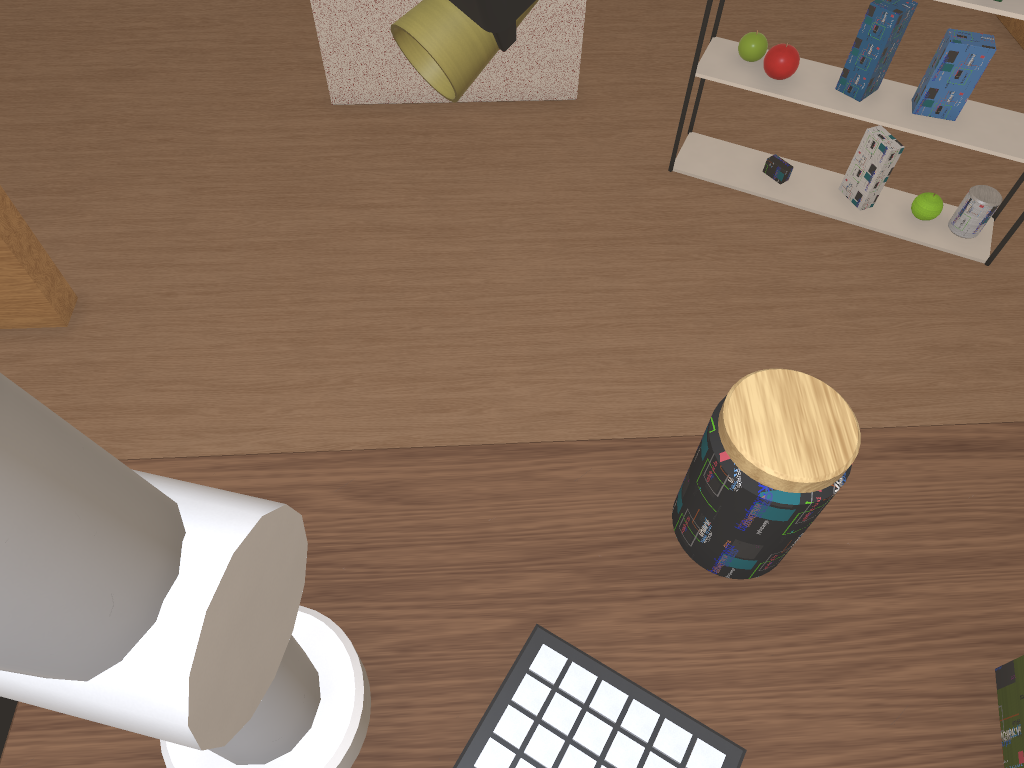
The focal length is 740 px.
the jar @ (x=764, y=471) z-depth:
36 centimeters.
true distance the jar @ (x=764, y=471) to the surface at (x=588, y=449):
17 centimeters.
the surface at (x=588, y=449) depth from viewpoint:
52 centimeters.
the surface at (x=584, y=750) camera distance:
39 centimeters.
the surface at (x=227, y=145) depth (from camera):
199 centimeters.
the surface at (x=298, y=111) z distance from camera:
208 centimeters.
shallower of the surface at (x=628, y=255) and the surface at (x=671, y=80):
The surface at (x=628, y=255).
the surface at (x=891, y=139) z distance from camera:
174 centimeters.
